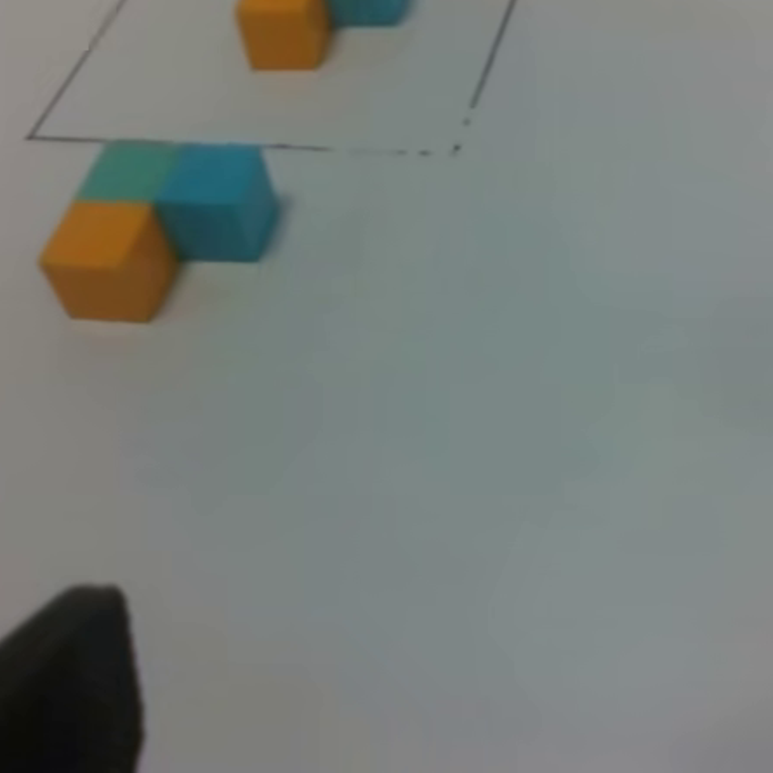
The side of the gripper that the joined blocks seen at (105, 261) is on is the left.
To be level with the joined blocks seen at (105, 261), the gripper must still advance 14 inches.
